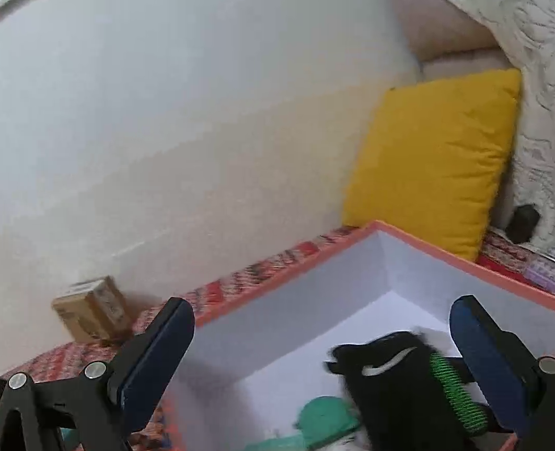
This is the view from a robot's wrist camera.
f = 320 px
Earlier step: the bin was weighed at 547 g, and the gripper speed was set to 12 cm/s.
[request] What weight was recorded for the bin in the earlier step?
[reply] The bin's recorded weight was 547 g.
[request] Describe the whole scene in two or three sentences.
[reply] An open bin with pale inner walls holds a black item and some green things, with dark gripper fingers reaching in from both sides of the view. Behind it is a patterned red fabric surface with a small brown box on it. A plain pale wall and some cushions fill the background.
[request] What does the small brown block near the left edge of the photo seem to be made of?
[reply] It seems to be made of cardboard or wood.
[request] how far apart the spot near x=330, y=420 and the surface at x=137, y=376
(in inches) Roughly is fine.
[reply] 11 inches
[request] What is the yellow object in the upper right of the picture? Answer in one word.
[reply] Cushion
